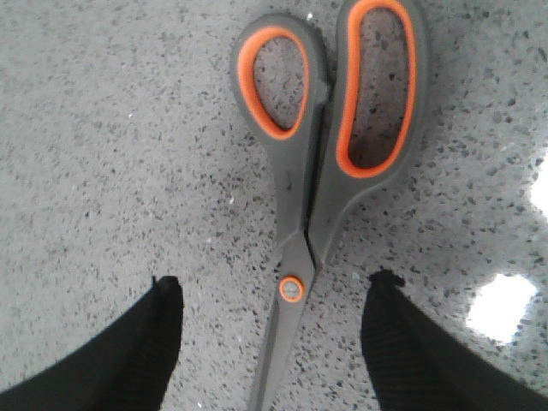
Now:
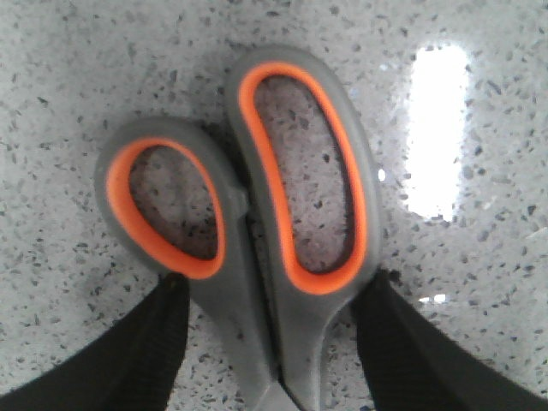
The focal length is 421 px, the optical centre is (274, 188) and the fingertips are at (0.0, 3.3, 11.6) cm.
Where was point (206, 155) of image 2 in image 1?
[310, 50]
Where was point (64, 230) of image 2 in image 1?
[197, 79]
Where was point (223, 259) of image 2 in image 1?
[296, 130]
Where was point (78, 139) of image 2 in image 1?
[226, 16]
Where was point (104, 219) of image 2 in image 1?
[225, 77]
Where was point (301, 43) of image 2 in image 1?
out of view
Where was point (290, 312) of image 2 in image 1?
[328, 183]
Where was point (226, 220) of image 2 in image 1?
[308, 102]
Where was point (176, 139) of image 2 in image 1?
[294, 33]
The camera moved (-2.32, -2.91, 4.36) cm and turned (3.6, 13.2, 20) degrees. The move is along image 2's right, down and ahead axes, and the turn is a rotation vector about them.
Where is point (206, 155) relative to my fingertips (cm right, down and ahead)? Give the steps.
Match in image 1: (310, 50)
Lens distortion: small
With the camera's turn undone = (310, 50) rotated by (-3.6, -13.2, -20) degrees = (169, 89)
Disparity in y = 89 - 155 = -66 px
Pixels from centre = 89 - 188 = -99 px
Depth = (focal length · move down - pixels from centre · move ahead) / disparity = (421 · (-2.91) - (-99) · 4.36) / (-66) = (-1225.11 - (-431.64)) / (-66) = -793.47 / (-66) = 12.0 cm
Right of the camera = (x - centre x) · depth / focal length = (206 - 274) · 12.0 / 421 = -1.9 cm
Down from the camera = (y - centre y) · depth / focal length = (155 - 188) · 12.0 / 421 = -0.9 cm
From the fingertips = (right, down, depth) - fingertips = (-1.9, -0.9, 12.0) - (0.0, 3.3, 11.6) = (-1.9, -4.2, 0.4) cm
Between the fingers? no
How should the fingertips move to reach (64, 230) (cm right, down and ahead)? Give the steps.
Match in image 1: (197, 79)
Lens distortion: small
With the camera's turn undone = (197, 79) rotated by (-3.6, -13.2, -20) degrees = (63, 151)
Disparity in y = 151 - 230 = -79 px
Pixels from centre = 151 - 188 = -37 px
Depth = (focal length · move down - pixels from centre · move ahead) / disparity = (421 · (-2.91) - (-37) · 4.36) / (-79) = (-1225.11 - (-161.32)) / (-79) = -1063.79 / (-79) = 13.5 cm
Right of the camera = (x - centre x) · depth / focal length = (64 - 274) · 13.5 / 421 = -6.7 cm
Down from the camera = (y - centre y) · depth / focal length = (230 - 188) · 13.5 / 421 = 1.3 cm
From the fingertips = (right, down, depth) - fingertips = (-6.7, 1.3, 13.5) - (0.0, 3.3, 11.6) = (-6.7, -2.0, 1.9) cm
Between the fingers? no
